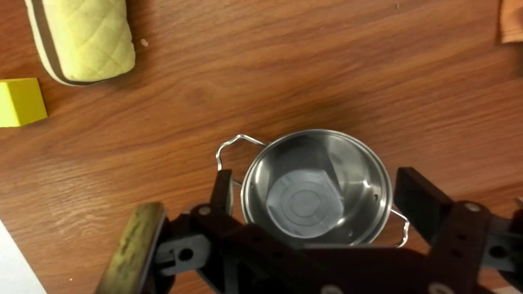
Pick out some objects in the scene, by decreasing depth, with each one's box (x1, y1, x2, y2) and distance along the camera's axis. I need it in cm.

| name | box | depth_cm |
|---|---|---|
| yellow block | [0, 78, 47, 127] | 21.0 |
| silver metal pot | [216, 129, 409, 248] | 16.5 |
| yellow quilted oven mitt | [25, 0, 135, 85] | 16.5 |

